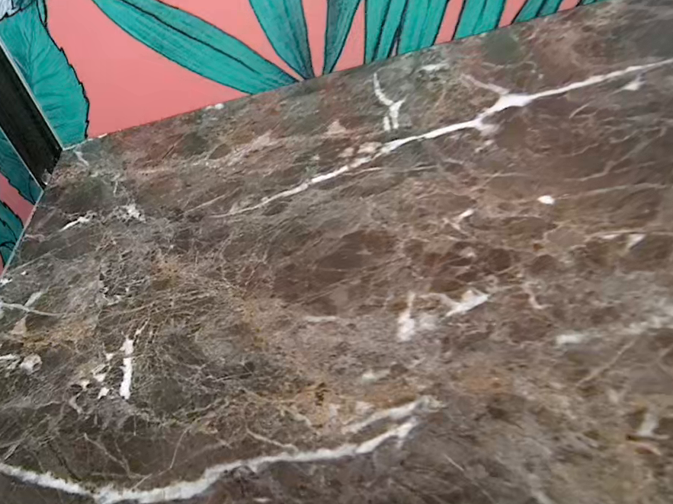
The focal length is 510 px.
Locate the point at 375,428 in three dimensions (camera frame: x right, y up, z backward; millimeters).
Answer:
(15, -71, -225)

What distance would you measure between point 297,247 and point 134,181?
0.164 meters

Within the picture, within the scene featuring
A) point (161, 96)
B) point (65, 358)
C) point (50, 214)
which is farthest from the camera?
point (161, 96)

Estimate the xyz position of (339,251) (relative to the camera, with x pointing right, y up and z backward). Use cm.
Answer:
(-0.1, -0.1, -29.8)

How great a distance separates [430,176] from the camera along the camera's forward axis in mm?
328

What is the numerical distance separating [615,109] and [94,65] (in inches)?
15.30

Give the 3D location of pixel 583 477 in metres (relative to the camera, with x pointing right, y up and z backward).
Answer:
(0.083, -0.076, -0.204)

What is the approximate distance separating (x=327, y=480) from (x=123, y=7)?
38.9cm

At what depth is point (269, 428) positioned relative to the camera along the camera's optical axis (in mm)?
230

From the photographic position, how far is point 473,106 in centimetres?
36.5

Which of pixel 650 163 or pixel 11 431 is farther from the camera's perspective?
pixel 650 163

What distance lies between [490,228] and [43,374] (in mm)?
258

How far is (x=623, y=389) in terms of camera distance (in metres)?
0.225

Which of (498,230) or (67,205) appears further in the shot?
(67,205)

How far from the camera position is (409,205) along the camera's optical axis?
314 millimetres

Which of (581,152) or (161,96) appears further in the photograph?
(161,96)

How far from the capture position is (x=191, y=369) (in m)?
0.257

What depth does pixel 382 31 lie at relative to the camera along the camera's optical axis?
0.454 m

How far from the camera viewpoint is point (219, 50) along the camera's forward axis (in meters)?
0.449

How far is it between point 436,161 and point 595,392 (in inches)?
6.08

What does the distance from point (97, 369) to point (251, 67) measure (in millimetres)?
295

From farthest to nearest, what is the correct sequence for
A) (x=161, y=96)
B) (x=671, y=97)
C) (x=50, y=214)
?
(x=161, y=96) → (x=50, y=214) → (x=671, y=97)

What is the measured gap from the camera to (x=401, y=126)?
36.5 centimetres
